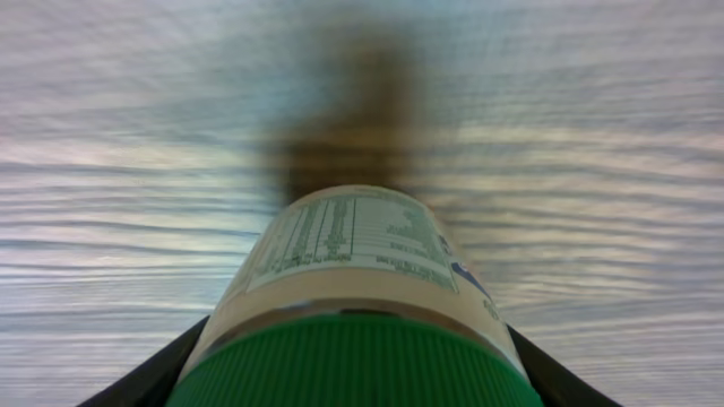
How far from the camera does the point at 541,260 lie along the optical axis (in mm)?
140

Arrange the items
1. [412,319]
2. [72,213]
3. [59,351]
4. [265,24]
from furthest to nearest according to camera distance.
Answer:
[59,351] > [72,213] > [265,24] > [412,319]

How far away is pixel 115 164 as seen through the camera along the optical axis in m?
0.125

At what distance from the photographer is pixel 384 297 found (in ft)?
0.210

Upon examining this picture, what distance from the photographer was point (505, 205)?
0.131 metres

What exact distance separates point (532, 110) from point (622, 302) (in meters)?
0.093

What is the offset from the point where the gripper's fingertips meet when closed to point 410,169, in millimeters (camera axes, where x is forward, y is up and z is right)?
(31, 46, 18)

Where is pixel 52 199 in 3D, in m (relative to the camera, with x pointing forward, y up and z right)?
(0.130, 0.001, -0.110)

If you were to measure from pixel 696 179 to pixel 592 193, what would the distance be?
0.117ft

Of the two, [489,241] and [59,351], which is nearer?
[489,241]

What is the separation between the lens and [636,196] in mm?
130

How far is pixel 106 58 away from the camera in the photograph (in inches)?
4.40

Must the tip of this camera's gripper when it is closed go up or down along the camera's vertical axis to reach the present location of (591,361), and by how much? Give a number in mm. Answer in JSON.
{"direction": "down", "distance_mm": 36}

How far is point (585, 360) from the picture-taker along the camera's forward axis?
0.527 feet

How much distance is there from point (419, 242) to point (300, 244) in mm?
27

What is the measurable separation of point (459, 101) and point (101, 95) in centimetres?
11.4

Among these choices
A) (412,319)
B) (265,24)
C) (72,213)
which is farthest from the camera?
(72,213)

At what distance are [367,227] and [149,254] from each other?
3.90 inches

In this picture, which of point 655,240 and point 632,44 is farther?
point 655,240

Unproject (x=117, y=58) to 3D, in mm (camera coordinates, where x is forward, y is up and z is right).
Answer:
(112, 44, -74)

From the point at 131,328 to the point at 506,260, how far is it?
15.6cm

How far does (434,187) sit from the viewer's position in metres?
0.128

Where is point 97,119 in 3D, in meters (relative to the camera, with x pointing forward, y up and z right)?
(0.119, 0.027, -0.085)

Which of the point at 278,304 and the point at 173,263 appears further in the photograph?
the point at 173,263

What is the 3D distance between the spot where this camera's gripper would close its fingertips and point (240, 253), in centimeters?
6.5

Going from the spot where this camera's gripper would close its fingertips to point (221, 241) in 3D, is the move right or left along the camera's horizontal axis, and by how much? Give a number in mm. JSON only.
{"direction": "left", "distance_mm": 51}

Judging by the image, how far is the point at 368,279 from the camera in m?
0.068
